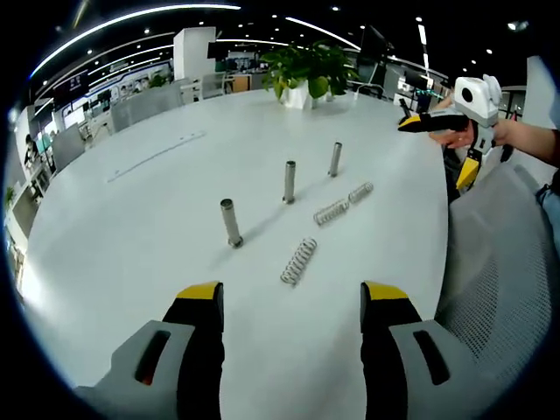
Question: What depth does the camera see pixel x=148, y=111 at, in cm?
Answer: Close to 69.4cm.

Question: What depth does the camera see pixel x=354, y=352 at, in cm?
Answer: Close to 11.0cm.

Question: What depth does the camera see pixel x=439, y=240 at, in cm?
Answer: Close to 19.9cm.

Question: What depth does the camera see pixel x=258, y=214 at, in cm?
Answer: Close to 22.6cm.

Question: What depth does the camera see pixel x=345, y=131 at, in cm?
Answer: Close to 48.7cm.

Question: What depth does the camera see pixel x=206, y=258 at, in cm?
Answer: Close to 17.4cm.

